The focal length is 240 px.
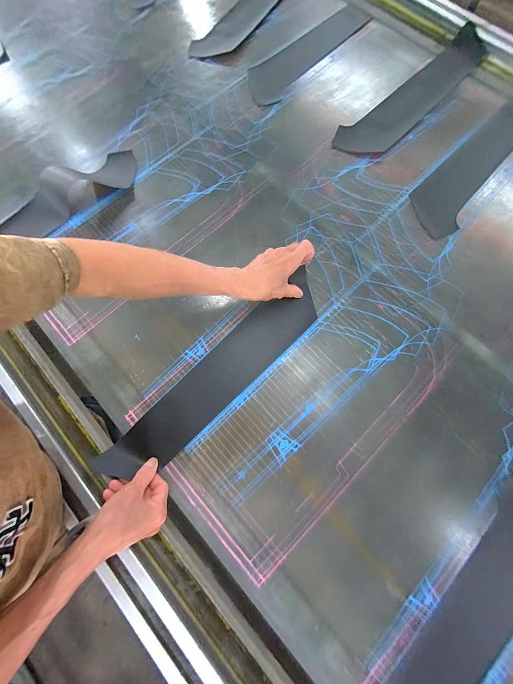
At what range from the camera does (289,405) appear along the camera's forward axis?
0.411 m

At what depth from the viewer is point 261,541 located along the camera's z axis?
364 millimetres

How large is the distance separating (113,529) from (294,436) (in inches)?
10.61

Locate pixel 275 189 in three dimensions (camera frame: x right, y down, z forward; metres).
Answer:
(0.039, -0.318, 0.504)

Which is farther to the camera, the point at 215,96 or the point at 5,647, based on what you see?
the point at 215,96

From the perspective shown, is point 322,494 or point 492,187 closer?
point 322,494

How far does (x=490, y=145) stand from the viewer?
524mm

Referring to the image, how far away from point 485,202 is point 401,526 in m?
0.626

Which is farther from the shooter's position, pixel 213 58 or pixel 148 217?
pixel 213 58

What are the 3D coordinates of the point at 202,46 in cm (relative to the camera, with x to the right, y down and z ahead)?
(-13.6, -73.9, 60.4)

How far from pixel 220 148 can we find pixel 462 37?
2.043ft

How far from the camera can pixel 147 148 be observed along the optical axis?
55.1cm

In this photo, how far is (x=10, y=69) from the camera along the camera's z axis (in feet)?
2.009

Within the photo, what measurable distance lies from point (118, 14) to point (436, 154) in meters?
0.896

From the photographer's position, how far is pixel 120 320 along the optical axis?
45.0 cm

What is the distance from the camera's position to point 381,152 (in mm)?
512

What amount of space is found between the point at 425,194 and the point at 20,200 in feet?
2.875

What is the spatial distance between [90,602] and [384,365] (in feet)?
4.540

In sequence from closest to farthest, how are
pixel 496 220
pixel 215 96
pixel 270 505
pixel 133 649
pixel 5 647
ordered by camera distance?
pixel 5 647 < pixel 270 505 < pixel 496 220 < pixel 215 96 < pixel 133 649

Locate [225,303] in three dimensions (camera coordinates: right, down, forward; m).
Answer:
(-0.057, -0.072, 0.453)

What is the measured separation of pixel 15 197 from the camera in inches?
21.26

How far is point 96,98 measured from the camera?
0.565m

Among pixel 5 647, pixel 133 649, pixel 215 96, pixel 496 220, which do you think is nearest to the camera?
pixel 5 647
